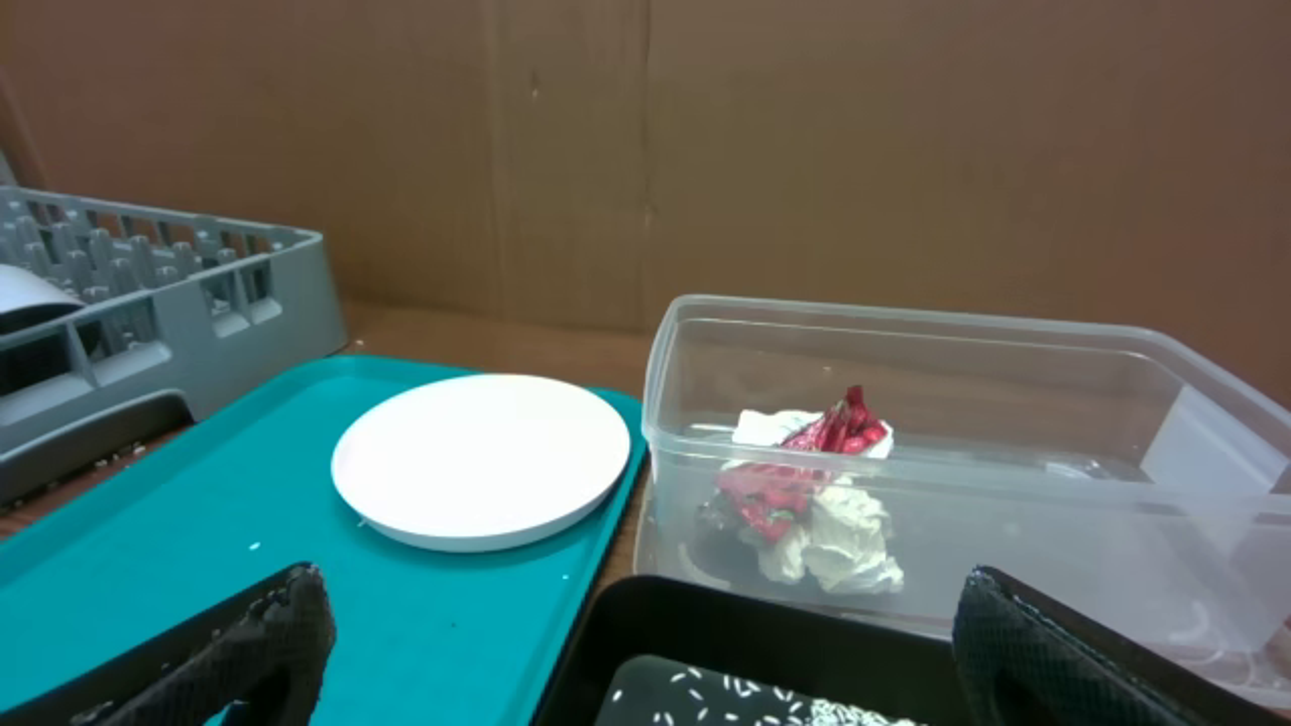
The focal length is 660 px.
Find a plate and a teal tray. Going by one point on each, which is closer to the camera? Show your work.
Plate: pixel (481, 460), depth ≈ 43.0 cm
Teal tray: pixel (226, 511), depth ≈ 38.3 cm
Depths: 38.3 < 43.0
Closer to the camera: teal tray
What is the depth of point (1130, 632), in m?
0.30
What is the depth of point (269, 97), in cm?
64.4
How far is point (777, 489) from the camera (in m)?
0.29
